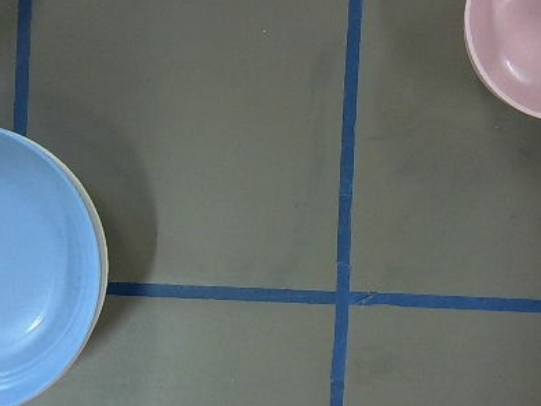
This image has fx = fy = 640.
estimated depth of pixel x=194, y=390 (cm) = 48
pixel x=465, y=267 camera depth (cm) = 47
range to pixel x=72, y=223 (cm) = 47
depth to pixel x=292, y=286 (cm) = 48
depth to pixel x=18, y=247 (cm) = 48
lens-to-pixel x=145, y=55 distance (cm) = 48
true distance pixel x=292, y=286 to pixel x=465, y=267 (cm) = 13
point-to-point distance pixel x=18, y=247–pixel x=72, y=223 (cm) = 5
